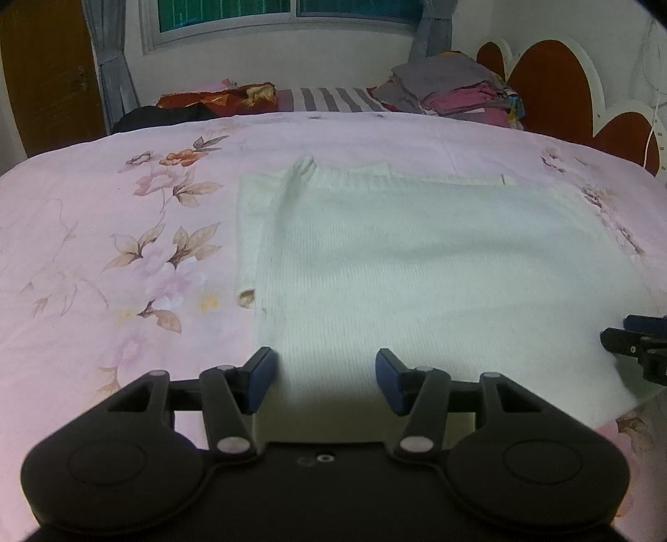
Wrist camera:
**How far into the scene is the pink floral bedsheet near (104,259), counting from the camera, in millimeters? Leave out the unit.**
214

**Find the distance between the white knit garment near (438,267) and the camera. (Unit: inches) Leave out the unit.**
8.3

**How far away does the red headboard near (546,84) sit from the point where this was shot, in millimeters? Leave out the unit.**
949

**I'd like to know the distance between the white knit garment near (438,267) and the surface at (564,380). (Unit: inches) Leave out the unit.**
4.8

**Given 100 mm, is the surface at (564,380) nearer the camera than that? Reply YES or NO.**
NO

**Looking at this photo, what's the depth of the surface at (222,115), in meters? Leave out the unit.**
0.952

